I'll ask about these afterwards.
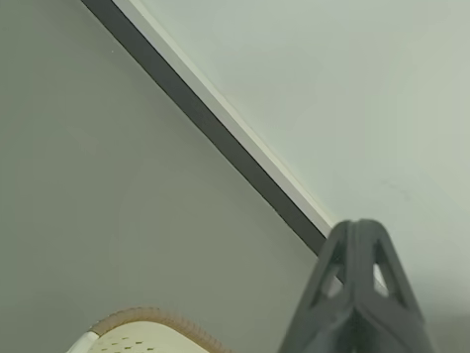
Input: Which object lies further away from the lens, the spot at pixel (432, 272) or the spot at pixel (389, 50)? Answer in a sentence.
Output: Depth comparison of the spot at pixel (432, 272) and the spot at pixel (389, 50): the farther is the spot at pixel (432, 272).
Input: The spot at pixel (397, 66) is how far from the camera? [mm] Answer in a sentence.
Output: The picture puts the spot at pixel (397, 66) at a depth of 589 mm.
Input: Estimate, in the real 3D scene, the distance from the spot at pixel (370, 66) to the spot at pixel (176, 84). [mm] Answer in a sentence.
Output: The vector from the spot at pixel (370, 66) to the spot at pixel (176, 84) has a length of 273 mm.
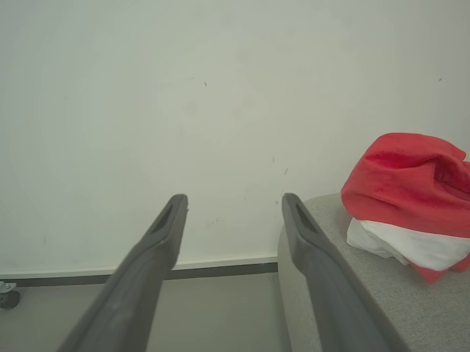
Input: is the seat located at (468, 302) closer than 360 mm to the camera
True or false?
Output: True.
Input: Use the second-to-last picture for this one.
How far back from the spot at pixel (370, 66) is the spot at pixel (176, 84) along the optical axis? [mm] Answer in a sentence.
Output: Depth-wise, the spot at pixel (176, 84) exceeds the spot at pixel (370, 66) by 113 mm.
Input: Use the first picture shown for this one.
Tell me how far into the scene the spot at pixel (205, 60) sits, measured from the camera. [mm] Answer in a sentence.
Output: The distance from the camera to the spot at pixel (205, 60) is 685 mm.
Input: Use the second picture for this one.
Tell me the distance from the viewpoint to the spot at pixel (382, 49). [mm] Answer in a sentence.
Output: Along the camera's viewing axis, the spot at pixel (382, 49) is 526 mm out.
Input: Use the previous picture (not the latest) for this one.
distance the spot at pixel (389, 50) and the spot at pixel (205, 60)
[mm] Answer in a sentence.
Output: The real-world distance between the spot at pixel (389, 50) and the spot at pixel (205, 60) is approximately 248 mm.
